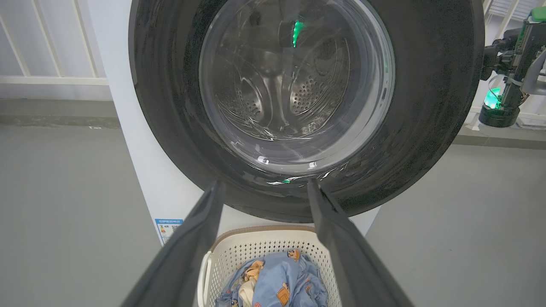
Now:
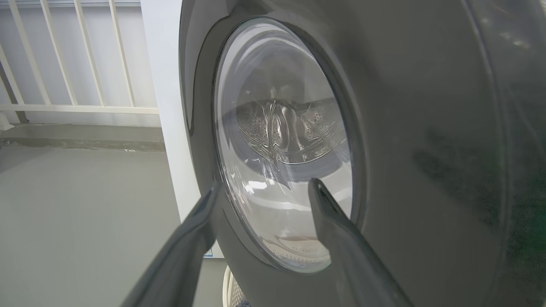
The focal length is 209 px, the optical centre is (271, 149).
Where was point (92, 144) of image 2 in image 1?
[51, 121]
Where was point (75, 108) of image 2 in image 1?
[28, 80]
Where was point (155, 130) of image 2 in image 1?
hidden
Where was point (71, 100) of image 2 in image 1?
[21, 71]
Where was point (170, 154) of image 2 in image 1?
[129, 133]
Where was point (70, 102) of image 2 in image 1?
[21, 73]
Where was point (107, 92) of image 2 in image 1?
[63, 61]
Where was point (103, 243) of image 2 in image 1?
[64, 234]
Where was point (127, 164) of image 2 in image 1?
[92, 143]
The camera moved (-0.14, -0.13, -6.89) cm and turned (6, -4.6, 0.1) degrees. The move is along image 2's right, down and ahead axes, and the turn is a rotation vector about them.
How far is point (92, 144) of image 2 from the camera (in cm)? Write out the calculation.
Same point in image 1: (51, 121)
Lens distortion: too large to triangulate
Depth: about 116.6 cm
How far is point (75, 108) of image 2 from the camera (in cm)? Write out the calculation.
Same point in image 1: (28, 80)
Lens distortion: too large to triangulate
Depth: about 116.7 cm
